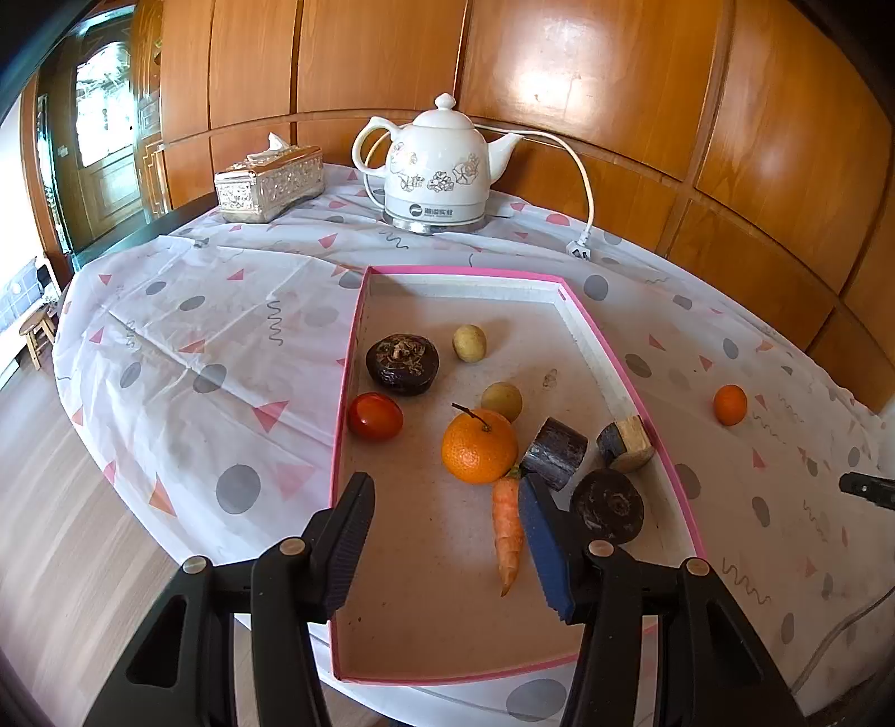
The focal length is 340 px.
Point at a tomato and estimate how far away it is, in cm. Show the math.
Location: (375, 415)
Opposite edges: (375, 392), (375, 442)
Span in the image = 442 − 392 = 50 px
Physical span ≈ 2.8 cm
Distance from the camera = focal length × physical span ÷ span in the image = 340 × 2.8 ÷ 50 = 19.0 cm
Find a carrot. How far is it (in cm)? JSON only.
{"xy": [508, 532], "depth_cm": 15.4}
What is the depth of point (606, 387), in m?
0.24
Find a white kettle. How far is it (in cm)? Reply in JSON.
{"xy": [439, 168], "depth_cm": 36.0}
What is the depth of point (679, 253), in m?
0.43
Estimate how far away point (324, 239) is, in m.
0.39
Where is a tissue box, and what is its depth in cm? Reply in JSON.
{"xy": [269, 182], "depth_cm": 40.4}
